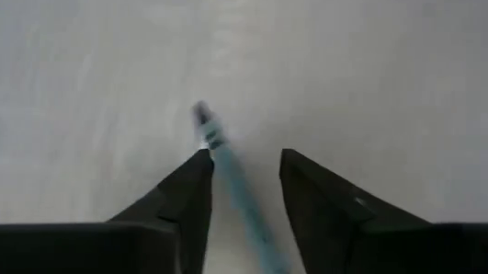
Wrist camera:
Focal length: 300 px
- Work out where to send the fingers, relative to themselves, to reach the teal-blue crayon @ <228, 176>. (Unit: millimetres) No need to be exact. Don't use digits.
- Left: six millimetres, down: eight millimetres, forward: five millimetres
